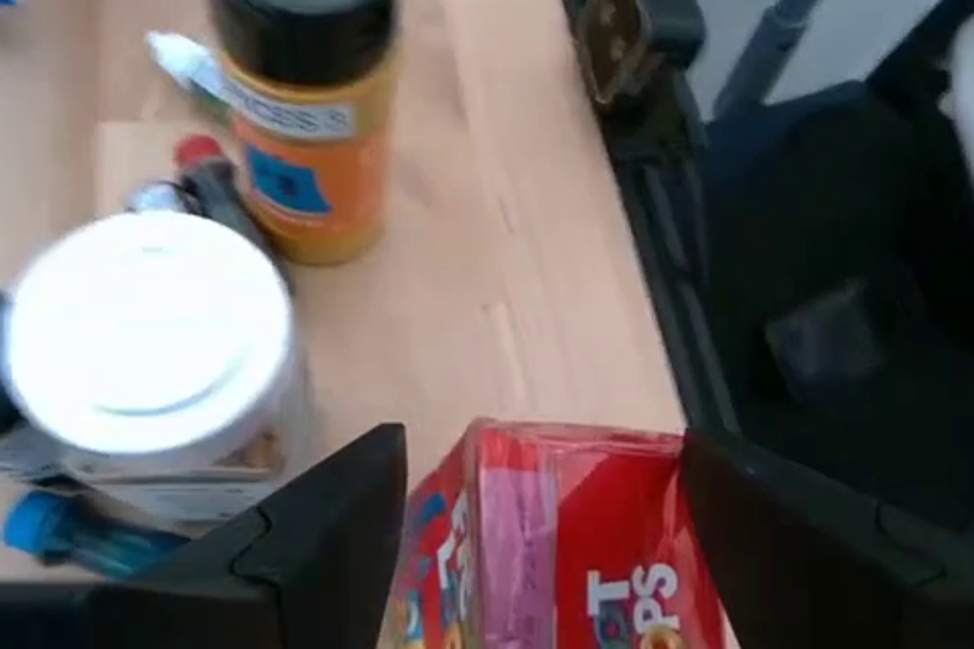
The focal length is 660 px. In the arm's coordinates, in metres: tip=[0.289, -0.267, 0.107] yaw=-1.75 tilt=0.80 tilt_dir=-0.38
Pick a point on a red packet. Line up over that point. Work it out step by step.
Red packet: pixel (542, 562)
Where the gripper would land: (548, 458)
Offset right in the picture ≈ -0.003 m
Offset up in the picture ≈ -0.018 m
Picture right, in the arm's axes = (cos(yaw), sin(yaw)) = (cos(-1.75), sin(-1.75)) = (-0.178, -0.984)
Picture up, in the arm's axes = (-sin(yaw), cos(yaw)) = (0.984, -0.178)
Move = offset right × picture right + offset up × picture up = -0.003 × (-0.178, -0.984) + (-0.018) × (0.984, -0.178) = (-0.017, 0.006) m
Goal = tip + move = (0.289, -0.267) + (-0.017, 0.006) = (0.272, -0.261) m
Length of the move = √((-0.017)² + 0.006²) = 0.018 m
Lined up already (within 0.02 m)? 0.018 < 0.02, so yes
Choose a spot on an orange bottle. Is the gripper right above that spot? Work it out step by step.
Orange bottle: pixel (305, 124)
Where the gripper would land: (548, 458)
Offset right in the picture ≈ -0.052 m
Offset up in the picture ≈ 0.092 m
Picture right, in the arm's axes = (cos(yaw), sin(yaw)) = (cos(-1.75), sin(-1.75)) = (-0.178, -0.984)
Picture up, in the arm's axes = (-sin(yaw), cos(yaw)) = (0.984, -0.178)
Move = offset right × picture right + offset up × picture up = -0.052 × (-0.178, -0.984) + 0.092 × (0.984, -0.178) = (0.100, 0.035) m
Goal = tip + move = (0.289, -0.267) + (0.100, 0.035) = (0.389, -0.232) m
Length of the move = √(0.100² + 0.035²) = 0.106 m
Lined up (within 0.02 m)? 0.106 ≥ 0.02, so no
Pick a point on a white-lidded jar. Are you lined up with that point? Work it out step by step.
White-lidded jar: pixel (149, 349)
Where the gripper would land: (548, 458)
Offset right in the picture ≈ -0.069 m
Offset up in the picture ≈ 0.018 m
Picture right, in the arm's axes = (cos(yaw), sin(yaw)) = (cos(-1.75), sin(-1.75)) = (-0.178, -0.984)
Picture up, in the arm's axes = (-sin(yaw), cos(yaw)) = (0.984, -0.178)
Move = offset right × picture right + offset up × picture up = -0.069 × (-0.178, -0.984) + 0.018 × (0.984, -0.178) = (0.030, 0.065) m
Goal = tip + move = (0.289, -0.267) + (0.030, 0.065) = (0.319, -0.202) m
Length of the move = √(0.030² + 0.065²) = 0.072 m
Lined up (within 0.02 m)? 0.072 ≥ 0.02, so no
